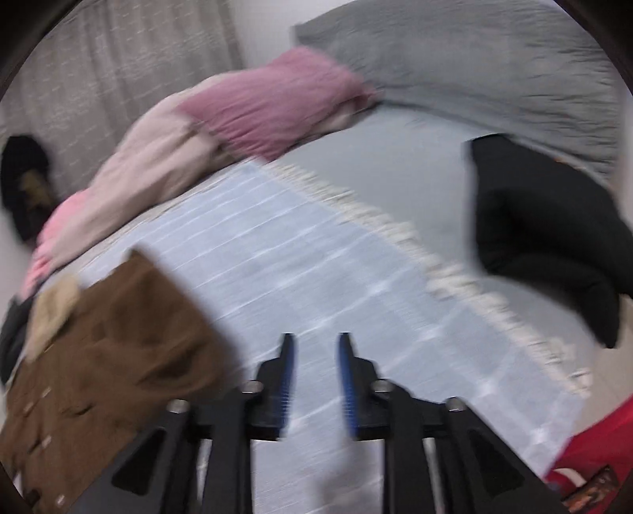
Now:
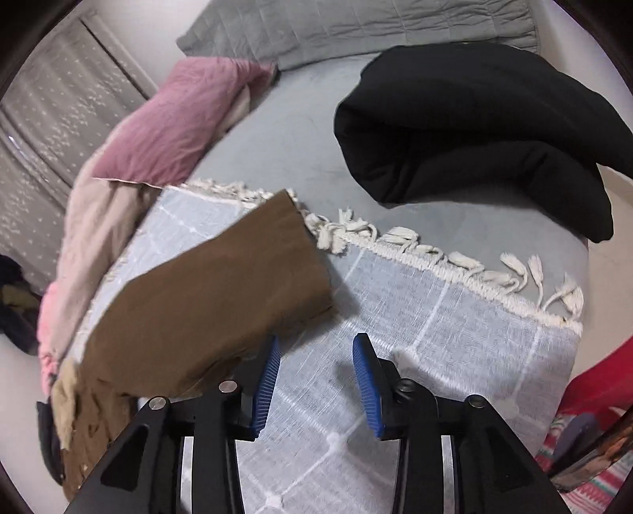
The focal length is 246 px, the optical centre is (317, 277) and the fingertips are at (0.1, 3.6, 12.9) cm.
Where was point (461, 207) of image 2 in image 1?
[534, 294]
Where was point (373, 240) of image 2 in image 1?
[475, 295]
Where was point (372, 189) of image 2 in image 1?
[485, 257]
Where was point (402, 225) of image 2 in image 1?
[499, 291]
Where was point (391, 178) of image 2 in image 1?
[501, 254]
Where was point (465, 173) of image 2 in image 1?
[546, 271]
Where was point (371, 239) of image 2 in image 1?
[474, 295]
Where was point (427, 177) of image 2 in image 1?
[522, 264]
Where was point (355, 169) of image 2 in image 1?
[485, 238]
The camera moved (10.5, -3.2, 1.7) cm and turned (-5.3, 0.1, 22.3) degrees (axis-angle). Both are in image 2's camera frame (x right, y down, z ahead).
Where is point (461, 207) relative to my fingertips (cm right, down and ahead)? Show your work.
Match in image 1: (534, 294)
Lens distortion: too large to triangulate
Depth by eye ≈ 17.5 cm
Right of the camera ≈ 12.2 cm
Down from the camera ≈ -5.9 cm
From the fingertips = (right, down, depth) − fingertips = (12.2, -5.9, 17.5) − (0.1, 3.6, 12.9) = (12.1, -9.5, 4.6) cm
Is that point where the fingertips would close? no
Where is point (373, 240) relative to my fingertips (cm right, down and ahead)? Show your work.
Match in image 1: (475, 295)
Lens distortion: too large to triangulate
Depth by eye ≈ 19.7 cm
Right of the camera ≈ 4.6 cm
Down from the camera ≈ -3.1 cm
From the fingertips = (right, down, depth) − fingertips = (4.6, -3.1, 19.7) − (0.1, 3.6, 12.9) = (4.5, -6.7, 6.8) cm
Is that point where the fingertips would close? no
